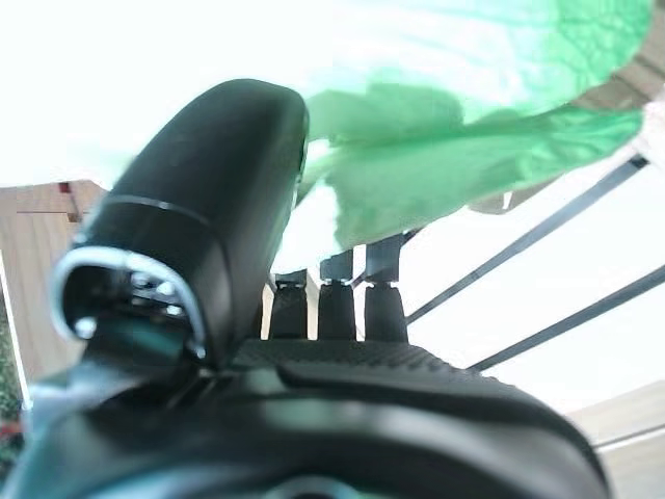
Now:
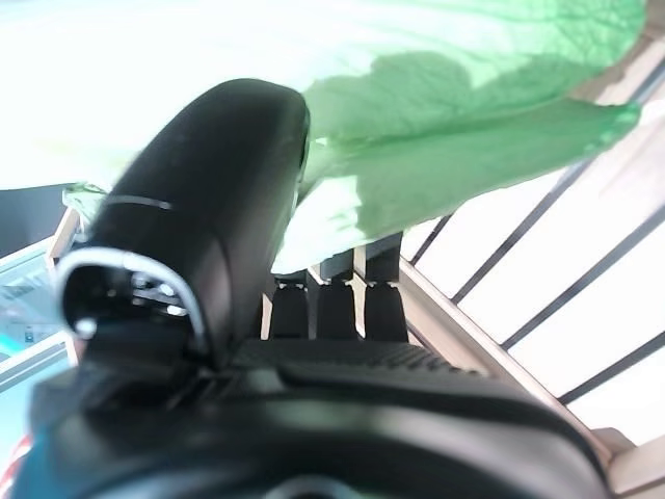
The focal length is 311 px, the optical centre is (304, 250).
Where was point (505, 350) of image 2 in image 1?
hidden
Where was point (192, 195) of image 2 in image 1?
on the gripper
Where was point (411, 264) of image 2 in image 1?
hidden
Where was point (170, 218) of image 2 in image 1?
on the gripper
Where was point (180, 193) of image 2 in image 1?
on the gripper
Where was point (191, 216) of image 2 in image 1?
on the gripper
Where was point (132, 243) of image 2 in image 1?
on the gripper
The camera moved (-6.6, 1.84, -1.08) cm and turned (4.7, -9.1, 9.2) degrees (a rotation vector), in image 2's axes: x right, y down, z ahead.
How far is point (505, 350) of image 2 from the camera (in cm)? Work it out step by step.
Match in image 1: hidden, so can't triangulate
Estimated depth ≈ 38.2 cm
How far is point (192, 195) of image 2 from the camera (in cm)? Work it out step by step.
Match in image 1: it moves with the camera, so can't triangulate
Estimated depth ≈ 5.7 cm
